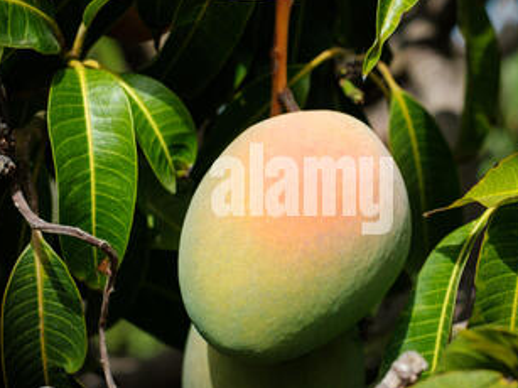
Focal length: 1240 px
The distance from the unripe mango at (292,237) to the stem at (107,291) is 0.083 m.
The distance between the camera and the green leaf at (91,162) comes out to 0.531 m.
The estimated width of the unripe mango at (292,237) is 0.088 m.
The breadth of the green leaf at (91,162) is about 0.035 m.
